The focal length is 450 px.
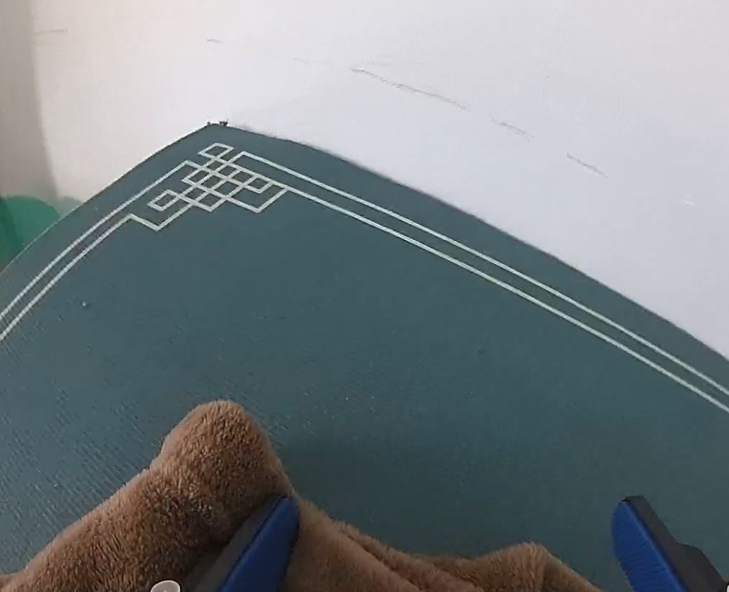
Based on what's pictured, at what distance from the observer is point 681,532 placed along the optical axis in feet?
0.546

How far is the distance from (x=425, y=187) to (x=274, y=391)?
19.4 cm

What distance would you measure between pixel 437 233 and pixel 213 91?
9.69 inches

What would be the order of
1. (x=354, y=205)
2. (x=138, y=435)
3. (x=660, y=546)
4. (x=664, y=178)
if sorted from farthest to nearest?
(x=354, y=205), (x=664, y=178), (x=138, y=435), (x=660, y=546)

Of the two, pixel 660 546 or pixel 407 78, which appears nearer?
pixel 660 546

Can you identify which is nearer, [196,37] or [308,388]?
[308,388]

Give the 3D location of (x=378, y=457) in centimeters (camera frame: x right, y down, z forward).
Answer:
(0.5, 7.0, 18.5)

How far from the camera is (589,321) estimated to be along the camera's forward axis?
0.263 m

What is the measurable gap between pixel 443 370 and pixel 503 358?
1.47 inches

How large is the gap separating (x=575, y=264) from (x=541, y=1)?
0.615ft

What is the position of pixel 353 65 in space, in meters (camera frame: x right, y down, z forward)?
(-0.015, -0.165, 0.289)

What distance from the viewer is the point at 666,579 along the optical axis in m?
0.062

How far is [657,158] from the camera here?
0.223m

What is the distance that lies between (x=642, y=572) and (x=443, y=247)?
23.3cm

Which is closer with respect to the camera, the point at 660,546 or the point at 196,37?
the point at 660,546

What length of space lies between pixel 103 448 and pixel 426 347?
0.551ft

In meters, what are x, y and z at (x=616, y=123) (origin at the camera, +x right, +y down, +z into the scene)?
(0.144, -0.112, 0.226)

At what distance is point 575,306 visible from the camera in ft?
0.885

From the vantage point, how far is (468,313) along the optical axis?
0.250m

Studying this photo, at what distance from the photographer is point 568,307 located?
26.9 cm

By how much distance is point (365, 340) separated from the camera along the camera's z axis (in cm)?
22.7

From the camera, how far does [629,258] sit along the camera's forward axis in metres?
0.271

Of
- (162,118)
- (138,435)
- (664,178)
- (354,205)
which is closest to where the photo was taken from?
(138,435)
